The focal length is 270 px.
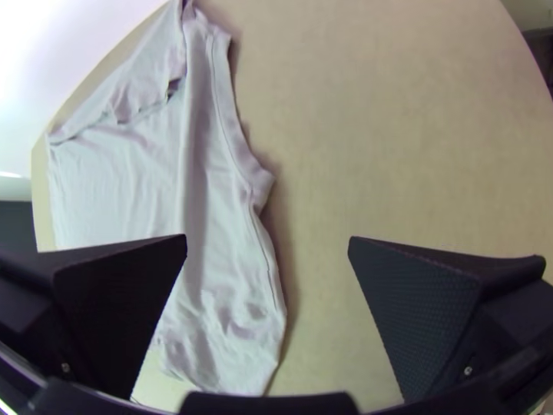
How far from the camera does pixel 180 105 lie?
303 millimetres

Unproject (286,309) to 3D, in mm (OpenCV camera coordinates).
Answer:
(10, 104, 256)

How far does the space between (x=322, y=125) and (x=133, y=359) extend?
227 mm

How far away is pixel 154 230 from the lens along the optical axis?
32.7 cm

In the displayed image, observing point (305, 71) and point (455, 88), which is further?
point (305, 71)

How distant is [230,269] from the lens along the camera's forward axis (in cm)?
28.0

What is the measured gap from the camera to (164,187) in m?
0.316

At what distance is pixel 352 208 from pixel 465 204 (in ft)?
0.342

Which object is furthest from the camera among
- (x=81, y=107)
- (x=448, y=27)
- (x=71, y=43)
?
(x=81, y=107)

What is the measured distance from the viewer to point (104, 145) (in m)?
0.380

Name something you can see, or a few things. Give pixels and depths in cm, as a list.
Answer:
- shirt (209, 200): 28.8 cm

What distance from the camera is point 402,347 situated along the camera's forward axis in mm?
70

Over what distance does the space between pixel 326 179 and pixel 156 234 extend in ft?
0.767

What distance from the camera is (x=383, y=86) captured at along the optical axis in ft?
0.678

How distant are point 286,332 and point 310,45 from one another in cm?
29.9

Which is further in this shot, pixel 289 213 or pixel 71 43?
pixel 71 43

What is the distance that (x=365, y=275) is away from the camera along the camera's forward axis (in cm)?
9.7

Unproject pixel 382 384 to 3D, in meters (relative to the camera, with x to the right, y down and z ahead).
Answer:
(0.112, 0.192, 0.218)
